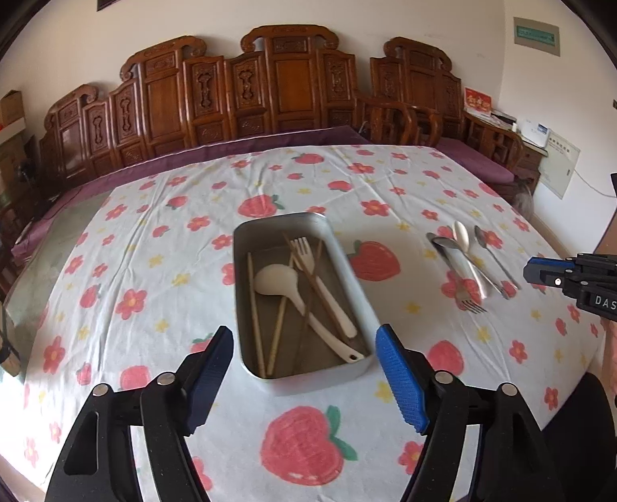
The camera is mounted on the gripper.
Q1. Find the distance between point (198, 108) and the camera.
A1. ~41.0 inches

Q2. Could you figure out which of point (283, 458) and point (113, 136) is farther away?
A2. point (113, 136)

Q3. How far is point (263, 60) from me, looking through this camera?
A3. ~39.0 inches

